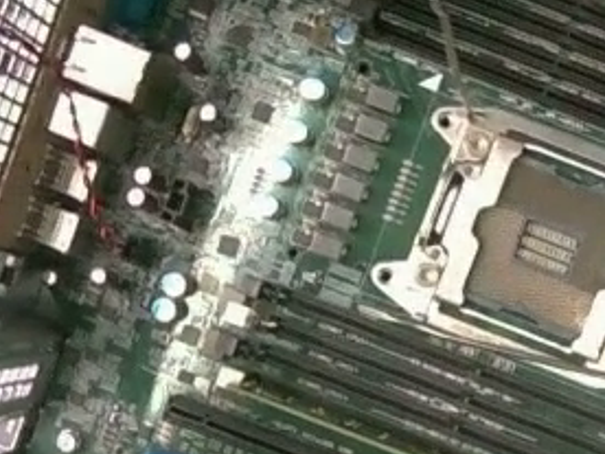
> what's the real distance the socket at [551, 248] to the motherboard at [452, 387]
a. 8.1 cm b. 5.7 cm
b
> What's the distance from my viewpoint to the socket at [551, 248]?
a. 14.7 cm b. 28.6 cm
b
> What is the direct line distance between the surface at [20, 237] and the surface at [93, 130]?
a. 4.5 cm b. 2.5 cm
a
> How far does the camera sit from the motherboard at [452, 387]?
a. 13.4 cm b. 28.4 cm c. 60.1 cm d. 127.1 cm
b
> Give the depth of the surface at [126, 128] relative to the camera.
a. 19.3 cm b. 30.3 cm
b
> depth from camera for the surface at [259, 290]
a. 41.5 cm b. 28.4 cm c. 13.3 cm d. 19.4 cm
b
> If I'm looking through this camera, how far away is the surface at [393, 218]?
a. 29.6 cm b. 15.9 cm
a
